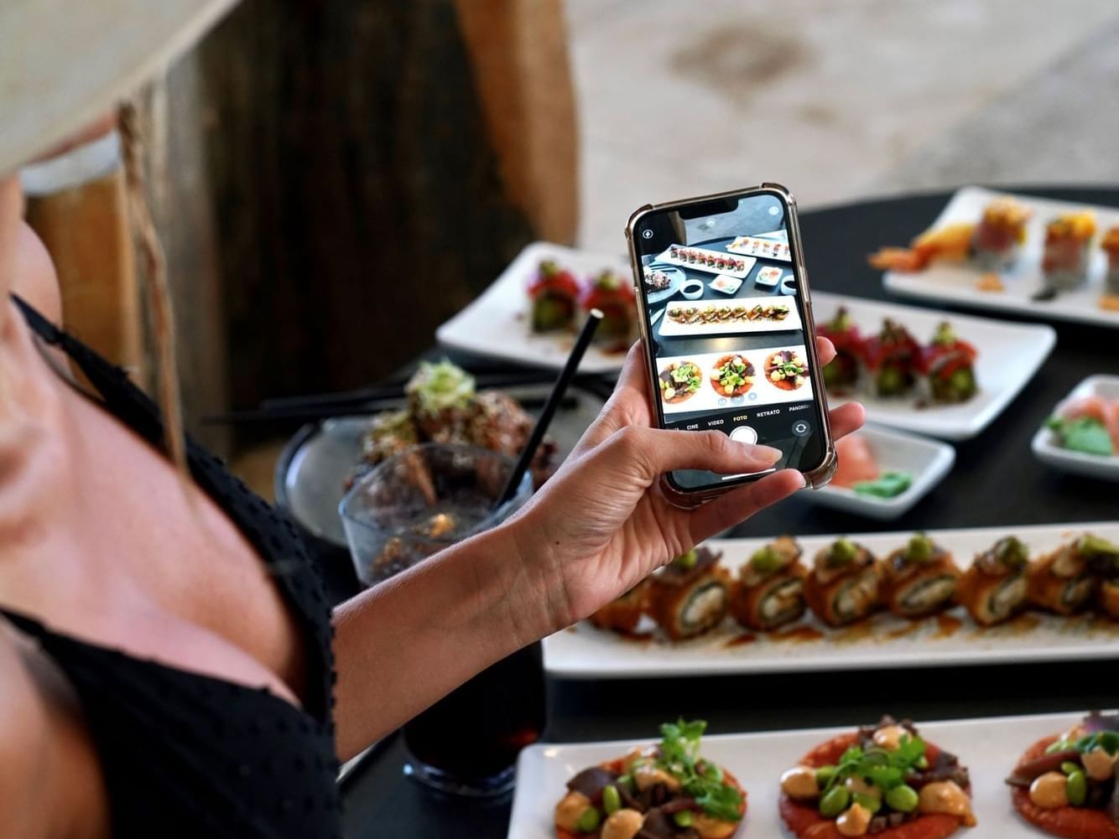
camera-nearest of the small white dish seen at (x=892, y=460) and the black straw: The black straw
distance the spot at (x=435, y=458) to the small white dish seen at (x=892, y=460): 340 mm
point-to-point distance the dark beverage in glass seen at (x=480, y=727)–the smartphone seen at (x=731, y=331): 241 mm
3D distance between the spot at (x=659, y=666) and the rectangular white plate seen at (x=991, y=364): 458 mm
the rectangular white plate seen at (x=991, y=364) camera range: 1563 mm
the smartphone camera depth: 1134 mm
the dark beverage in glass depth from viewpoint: 1143 mm
